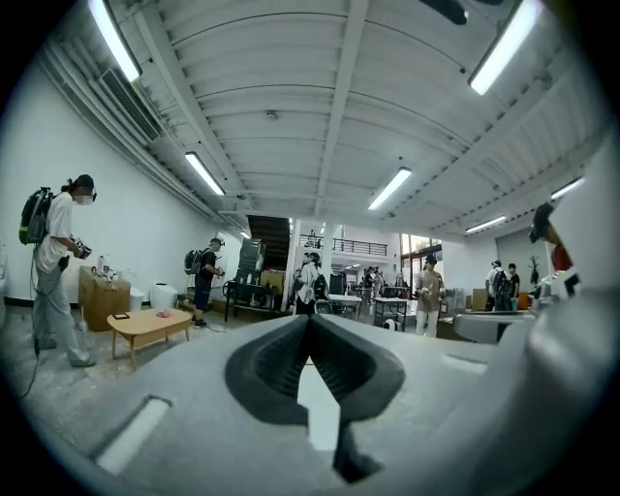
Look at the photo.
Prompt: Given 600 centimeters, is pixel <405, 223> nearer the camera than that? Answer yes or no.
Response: yes

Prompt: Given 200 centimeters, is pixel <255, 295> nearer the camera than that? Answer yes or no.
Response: no

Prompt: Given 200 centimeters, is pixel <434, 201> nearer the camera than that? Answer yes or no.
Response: no

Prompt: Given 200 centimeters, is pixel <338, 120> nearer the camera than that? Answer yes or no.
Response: yes

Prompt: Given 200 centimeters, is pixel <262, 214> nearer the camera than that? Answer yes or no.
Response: no

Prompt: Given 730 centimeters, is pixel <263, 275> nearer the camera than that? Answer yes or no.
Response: yes

